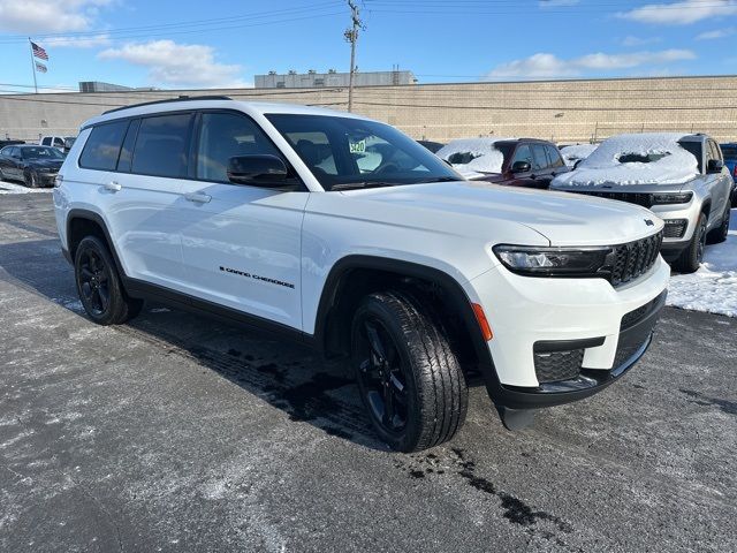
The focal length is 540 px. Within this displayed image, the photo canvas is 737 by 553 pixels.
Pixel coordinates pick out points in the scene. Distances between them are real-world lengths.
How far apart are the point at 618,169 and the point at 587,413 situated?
4.88 metres

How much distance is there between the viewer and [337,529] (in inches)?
90.4

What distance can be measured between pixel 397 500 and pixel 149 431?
5.05 feet

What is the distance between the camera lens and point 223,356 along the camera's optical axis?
4.20m

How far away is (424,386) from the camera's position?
2.54 metres

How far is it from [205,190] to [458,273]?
79.1 inches

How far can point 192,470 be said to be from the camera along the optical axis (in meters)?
2.72

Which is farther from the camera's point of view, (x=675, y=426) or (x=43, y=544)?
(x=675, y=426)

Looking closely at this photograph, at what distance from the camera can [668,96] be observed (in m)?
51.3

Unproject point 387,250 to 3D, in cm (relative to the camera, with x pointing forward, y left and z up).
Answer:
(265, -9, 13)

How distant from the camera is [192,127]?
3.88m

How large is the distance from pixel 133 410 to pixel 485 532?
7.38ft

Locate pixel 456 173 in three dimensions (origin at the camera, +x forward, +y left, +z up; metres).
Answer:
(3.92, -0.64, 0.75)

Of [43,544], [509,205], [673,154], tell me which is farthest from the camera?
[673,154]

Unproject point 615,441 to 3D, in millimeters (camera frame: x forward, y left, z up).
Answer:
(2963, -1358, -908)

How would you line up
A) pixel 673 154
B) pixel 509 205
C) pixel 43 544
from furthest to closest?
pixel 673 154, pixel 509 205, pixel 43 544

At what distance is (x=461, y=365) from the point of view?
2.72 m

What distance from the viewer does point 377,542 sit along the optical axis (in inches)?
87.4

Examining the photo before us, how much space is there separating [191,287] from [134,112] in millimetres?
1740

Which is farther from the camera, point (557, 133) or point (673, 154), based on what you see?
point (557, 133)

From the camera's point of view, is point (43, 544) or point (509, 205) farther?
point (509, 205)

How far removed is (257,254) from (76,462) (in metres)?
1.47

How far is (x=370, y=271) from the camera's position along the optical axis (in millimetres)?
2904
